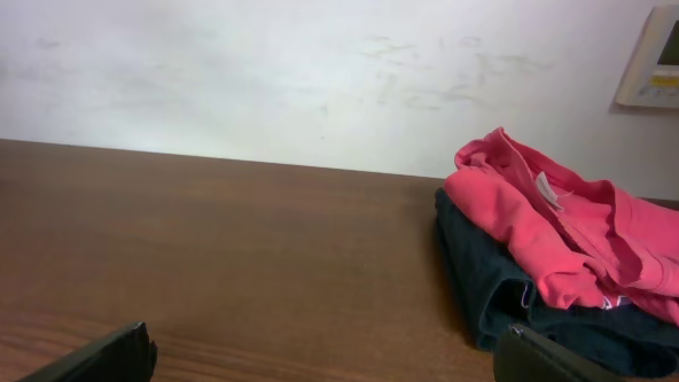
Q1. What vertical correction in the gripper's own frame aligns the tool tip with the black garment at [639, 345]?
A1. down: 0.148 m

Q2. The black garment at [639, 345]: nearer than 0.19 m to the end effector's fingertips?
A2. no

